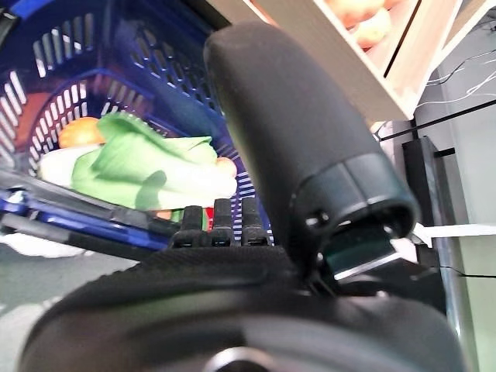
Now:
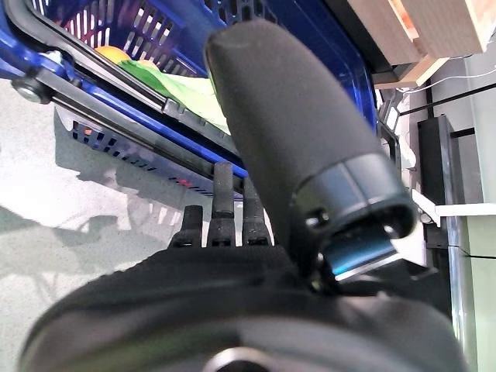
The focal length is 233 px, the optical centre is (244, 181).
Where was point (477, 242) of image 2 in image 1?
[471, 261]
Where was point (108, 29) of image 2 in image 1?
[84, 103]
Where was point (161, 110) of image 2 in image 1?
[104, 213]
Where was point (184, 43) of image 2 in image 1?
[155, 109]
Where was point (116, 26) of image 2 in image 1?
[93, 97]
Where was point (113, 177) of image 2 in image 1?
hidden
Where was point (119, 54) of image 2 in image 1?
[96, 122]
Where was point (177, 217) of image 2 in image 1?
hidden
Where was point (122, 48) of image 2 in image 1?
[98, 116]
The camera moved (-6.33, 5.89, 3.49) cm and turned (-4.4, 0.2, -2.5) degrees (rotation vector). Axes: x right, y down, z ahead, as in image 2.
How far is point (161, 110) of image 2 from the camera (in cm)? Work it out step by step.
Match in image 1: (104, 213)
Lens distortion: small
Without the rotation = (104, 213) rotated by (4.4, -0.2, 2.5) degrees = (103, 189)
Parallax in y = 189 - 110 = 79 px
Pixels from centre = 189 - 181 = 8 px
Depth = (focal length * move down - pixels from centre * move ahead) / parallax = (233 * 5.89 - 8 * 3.49) / 79 = (1372.37 - 27.92) / 79 = 1344.45 / 79 = 17.0 cm
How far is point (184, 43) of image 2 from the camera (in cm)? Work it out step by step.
Match in image 1: (155, 109)
Lens distortion: small
Without the rotation = (155, 109) rotated by (4.4, -0.2, 2.5) degrees = (155, 85)
Parallax in y = 85 - 43 = 42 px
Pixels from centre = 85 - 181 = -96 px
Depth = (focal length * move down - pixels from centre * move ahead) / parallax = (233 * 5.89 - (-96) * 3.49) / 42 = (1372.37 - (-335.04)) / 42 = 1707.41 / 42 = 40.7 cm
